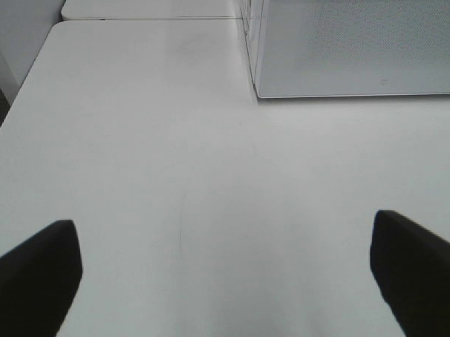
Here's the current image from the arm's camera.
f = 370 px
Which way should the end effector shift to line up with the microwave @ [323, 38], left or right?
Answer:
Right.
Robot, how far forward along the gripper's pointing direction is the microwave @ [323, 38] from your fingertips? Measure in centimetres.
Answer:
37.5 centimetres.
